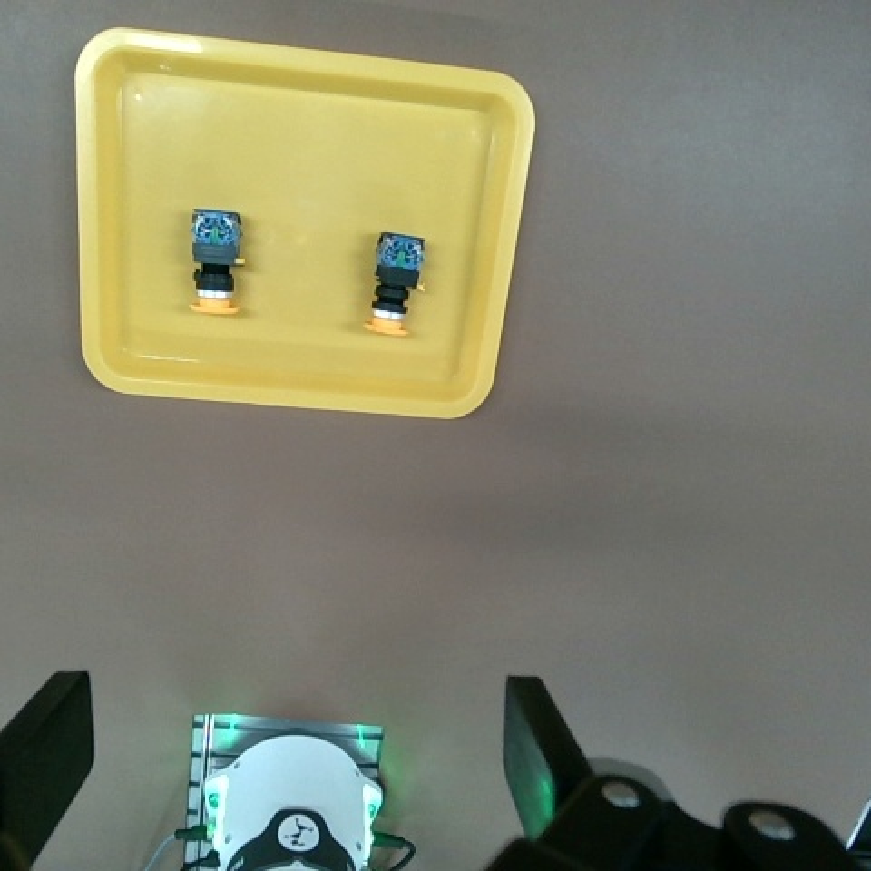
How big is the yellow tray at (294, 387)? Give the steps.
Real span ≈ 33.4 cm
Edges: (78, 206), (515, 248)
Span in pixels = sqrt((515 - 78)^2 + (248 - 206)^2) = 439 px
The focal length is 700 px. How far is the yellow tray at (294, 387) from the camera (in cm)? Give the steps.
Depth = focal length * real span / span in pixels = 700 * 33.4 / 439 = 53.3 cm
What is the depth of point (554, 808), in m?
0.113
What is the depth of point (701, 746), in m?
0.757
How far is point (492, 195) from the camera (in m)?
0.550
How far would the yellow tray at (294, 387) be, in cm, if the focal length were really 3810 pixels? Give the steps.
Depth = focal length * real span / span in pixels = 3810 * 33.4 / 439 = 289.9 cm
